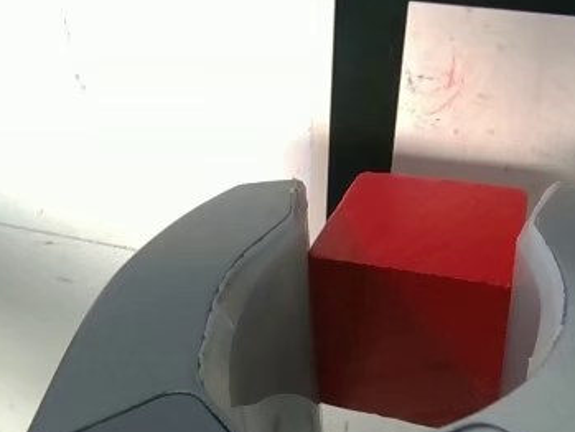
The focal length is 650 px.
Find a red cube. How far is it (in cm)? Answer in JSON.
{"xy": [402, 328], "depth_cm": 11.8}
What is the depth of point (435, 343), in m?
0.117
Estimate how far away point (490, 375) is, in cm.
11.7
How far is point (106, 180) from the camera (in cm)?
21.2
